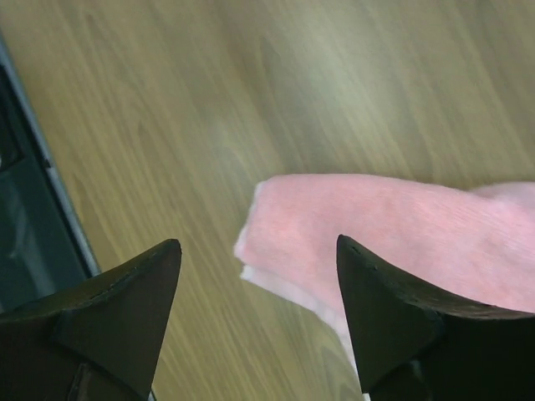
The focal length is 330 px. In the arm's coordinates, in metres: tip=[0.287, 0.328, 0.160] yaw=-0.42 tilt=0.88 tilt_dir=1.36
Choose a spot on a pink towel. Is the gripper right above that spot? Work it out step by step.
Pink towel: at (466, 242)
Spot straight below the gripper: (297, 224)
Offset right in the image ≈ 0.109 m
Offset up in the image ≈ -0.008 m
Image right, in the arm's axes = (cos(yaw), sin(yaw)) = (cos(-0.42), sin(-0.42)) = (0.913, -0.408)
Image up, in the arm's axes = (-sin(yaw), cos(yaw)) = (0.408, 0.913)
Move = offset right × image right + offset up × image up = 0.109 × (0.913, -0.408) + (-0.008) × (0.408, 0.913) = (0.096, -0.052) m
Target = tip + move = (0.287, 0.328) + (0.096, -0.052) = (0.383, 0.276) m
Length of the move = √(0.096² + (-0.052)²) = 0.109 m
Lined up (within 0.02 m)? 0.109 ≥ 0.02, so no
